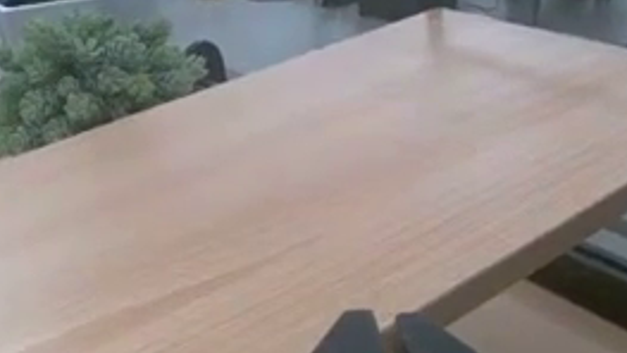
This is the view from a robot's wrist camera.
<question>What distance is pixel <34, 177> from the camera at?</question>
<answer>312 millimeters.</answer>
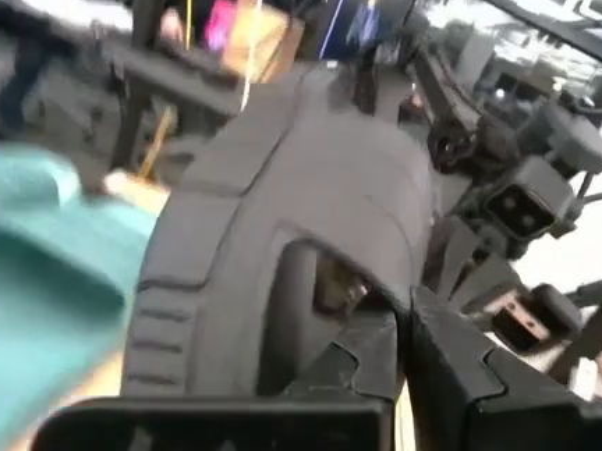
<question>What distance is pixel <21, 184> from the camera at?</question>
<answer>306 millimeters.</answer>
